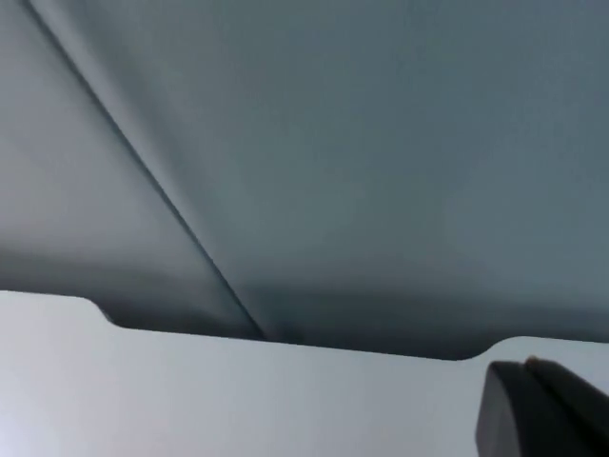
depth from camera for the point at (166, 131)
In centimeters, please. Digits only.

39

what is distance of the point at (600, 196) to the camera
In centimeters, please. Digits only.

37

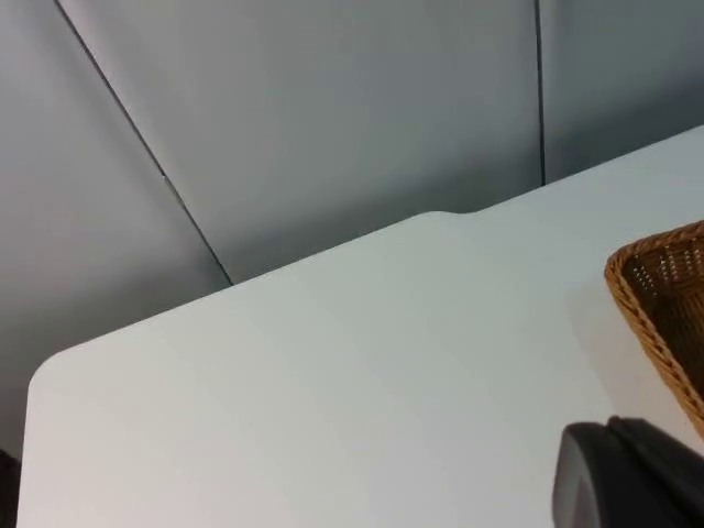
depth from camera for the point at (507, 427)
In centimeters, please. Digits only.

58

what is distance of the point at (312, 318) to the camera
In centimeters, please. Digits only.

71

